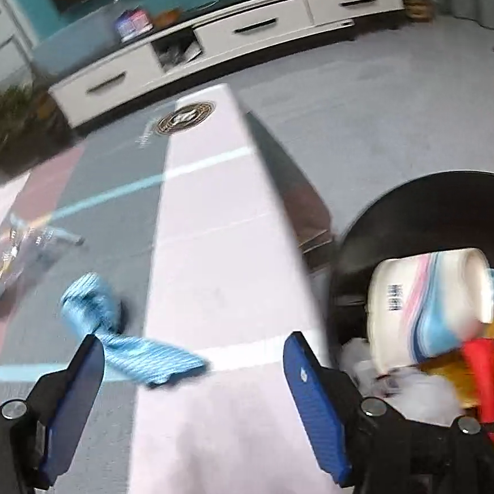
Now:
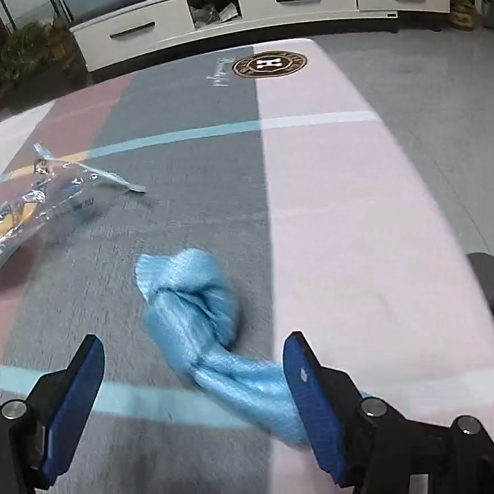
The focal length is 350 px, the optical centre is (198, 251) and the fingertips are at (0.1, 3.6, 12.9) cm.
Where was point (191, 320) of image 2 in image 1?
[83, 314]
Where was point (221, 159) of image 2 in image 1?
[133, 209]
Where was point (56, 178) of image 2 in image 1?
[27, 238]
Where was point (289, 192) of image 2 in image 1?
[172, 226]
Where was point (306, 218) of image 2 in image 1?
[180, 243]
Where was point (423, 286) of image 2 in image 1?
[253, 281]
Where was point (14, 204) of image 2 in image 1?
out of view
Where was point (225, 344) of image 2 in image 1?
[108, 328]
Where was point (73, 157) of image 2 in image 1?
[41, 219]
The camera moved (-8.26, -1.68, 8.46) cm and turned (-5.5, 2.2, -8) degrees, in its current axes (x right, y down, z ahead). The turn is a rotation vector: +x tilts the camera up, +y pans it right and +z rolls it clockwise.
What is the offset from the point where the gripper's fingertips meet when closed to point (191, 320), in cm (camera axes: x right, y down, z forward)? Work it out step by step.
Same point in image 1: (83, 314)
Lens distortion: small
With the camera's turn undone = (83, 314) rotated by (5.5, -2.2, 8) degrees = (64, 263)
Shift in x = 64 - 191 = -127 px
Pixels from centre = 64 - 198 = -134 px
Depth = (focal length · move right - pixels from centre · move ahead) / shift = (350 · (-8.26) - (-134) · 8.46) / (-127) = (-2891 - (-1133.64)) / (-127) = -1757.36 / (-127) = 13.8 cm
Right of the camera = (x - centre x) · depth / focal length = (191 - 198) · 13.8 / 350 = -0.3 cm
Down from the camera = (y - centre y) · depth / focal length = (320 - 251) · 13.8 / 350 = 2.7 cm
Offset = (right, down, depth) - fingertips = (-0.3, 2.7, 13.8) - (0.1, 3.6, 12.9) = (-0.4, -0.9, 0.9) cm
Would the fingertips close on that exact spot? maybe
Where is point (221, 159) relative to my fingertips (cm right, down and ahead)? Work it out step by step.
Same point in image 1: (133, 209)
Lens distortion: small
With the camera's turn undone = (133, 209) rotated by (5.5, -2.2, 8) degrees = (127, 164)
Shift in x = 127 - 221 = -94 px
Pixels from centre = 127 - 198 = -71 px
Depth = (focal length · move right - pixels from centre · move ahead) / shift = (350 · (-8.26) - (-71) · 8.46) / (-94) = (-2891 - (-600.66)) / (-94) = -2290.34 / (-94) = 24.4 cm
Right of the camera ≈ 1.6 cm
Down from the camera ≈ -6.6 cm
Offset = (right, down, depth) - fingertips = (1.6, -6.6, 24.4) - (0.1, 3.6, 12.9) = (1.5, -10.2, 11.5) cm
Would the fingertips close on that exact spot? no
